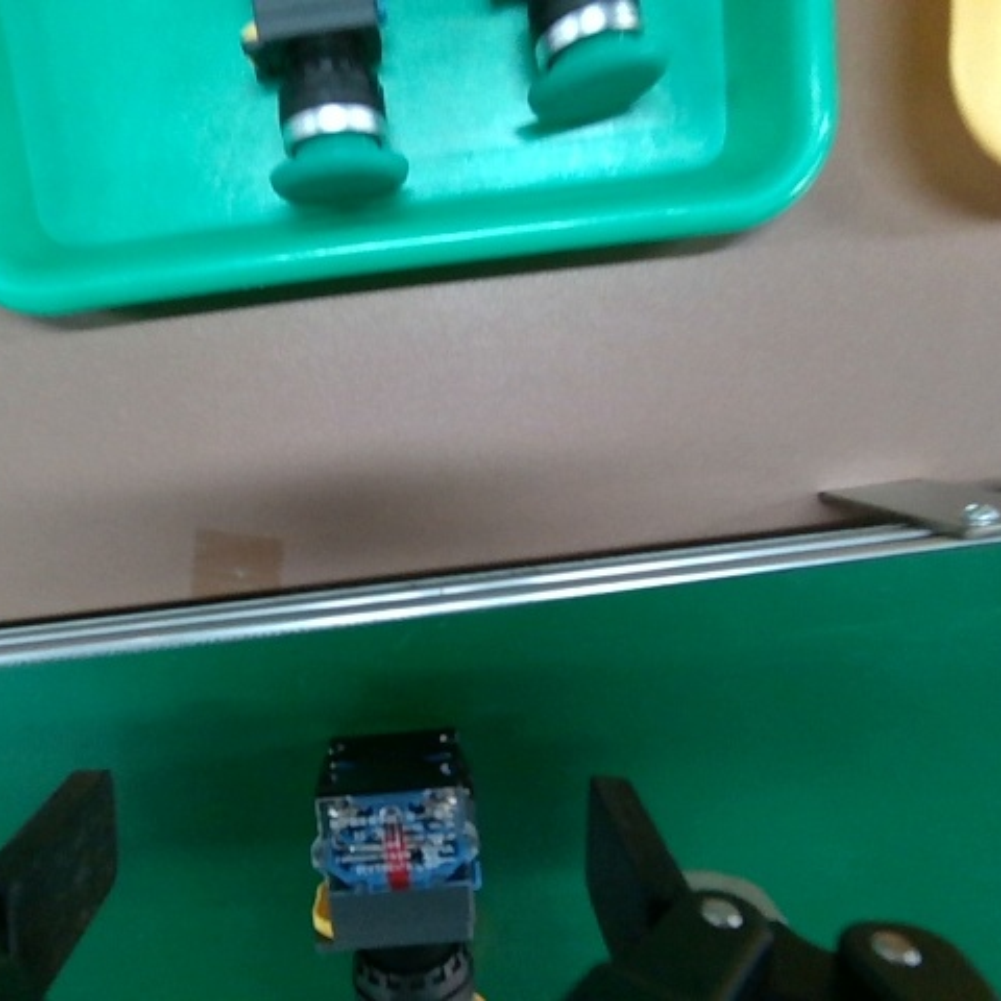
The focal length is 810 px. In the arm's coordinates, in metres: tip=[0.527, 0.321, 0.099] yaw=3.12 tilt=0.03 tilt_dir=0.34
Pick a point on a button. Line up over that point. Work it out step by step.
Button: pixel (395, 847)
Going straight down, the gripper lands at: (361, 781)
Error right in the image ≈ 0.007 m
Error up in the image ≈ -0.013 m
Image right, in the arm's axes = (cos(yaw), sin(yaw)) = (cos(3.12), sin(3.12)) = (-1.000, 0.022)
Image up, in the arm's axes = (-sin(yaw), cos(yaw)) = (-0.022, -1.000)
Move = error right × image right + error up × image up = 0.007 × (-1.000, 0.022) + (-0.013) × (-0.022, -1.000) = (-0.007, 0.013) m
Goal = tip + move = (0.527, 0.321) + (-0.007, 0.013) = (0.520, 0.334) m
Length of the move = √((-0.007)² + 0.013²) = 0.015 m
Lined up to begin with (within 0.02 m)? 0.015 < 0.02, so yes
